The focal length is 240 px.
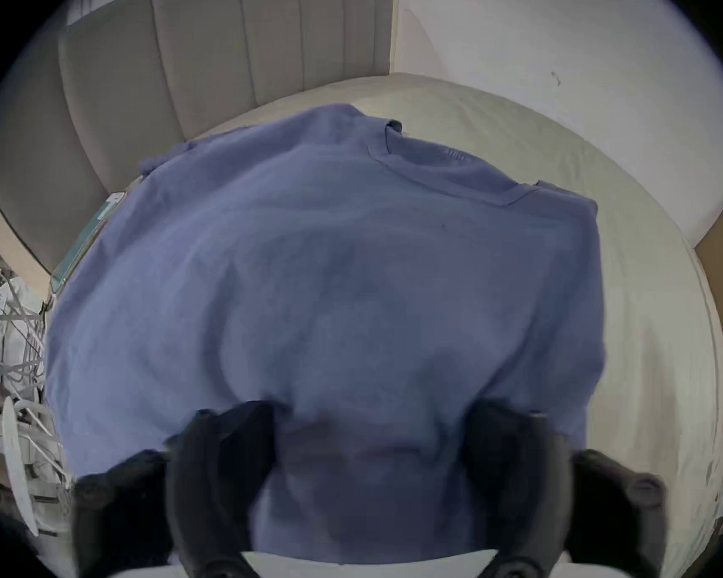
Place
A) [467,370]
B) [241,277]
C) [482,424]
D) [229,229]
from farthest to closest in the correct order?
[229,229] → [241,277] → [467,370] → [482,424]

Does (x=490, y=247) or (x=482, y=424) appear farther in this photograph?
(x=490, y=247)

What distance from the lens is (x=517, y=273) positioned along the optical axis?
0.159 m

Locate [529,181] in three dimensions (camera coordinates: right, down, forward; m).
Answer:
(0.172, -0.114, 0.192)

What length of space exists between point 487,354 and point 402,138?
252 millimetres

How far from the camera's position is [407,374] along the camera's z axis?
5.00 inches

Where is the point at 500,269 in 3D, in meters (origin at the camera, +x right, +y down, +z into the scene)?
(0.106, -0.016, 0.162)

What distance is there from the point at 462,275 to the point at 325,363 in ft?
0.356

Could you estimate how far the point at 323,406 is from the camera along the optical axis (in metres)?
0.123

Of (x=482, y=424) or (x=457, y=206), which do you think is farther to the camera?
(x=457, y=206)

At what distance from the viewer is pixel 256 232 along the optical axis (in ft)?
0.569

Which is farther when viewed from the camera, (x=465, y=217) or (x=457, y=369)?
(x=465, y=217)

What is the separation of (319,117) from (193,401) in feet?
1.086

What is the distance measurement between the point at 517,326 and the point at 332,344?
122 millimetres

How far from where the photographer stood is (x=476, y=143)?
23.5 centimetres

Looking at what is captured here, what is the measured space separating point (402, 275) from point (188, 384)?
0.167 metres

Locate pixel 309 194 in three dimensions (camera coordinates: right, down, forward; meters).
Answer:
(-0.046, -0.083, 0.198)

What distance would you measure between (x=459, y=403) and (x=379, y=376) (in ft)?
0.164

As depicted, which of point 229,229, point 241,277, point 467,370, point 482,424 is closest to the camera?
point 482,424

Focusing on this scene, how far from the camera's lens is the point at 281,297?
149 millimetres

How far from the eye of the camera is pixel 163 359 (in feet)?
0.447

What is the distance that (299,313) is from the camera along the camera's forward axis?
145 mm

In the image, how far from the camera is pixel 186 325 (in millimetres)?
144
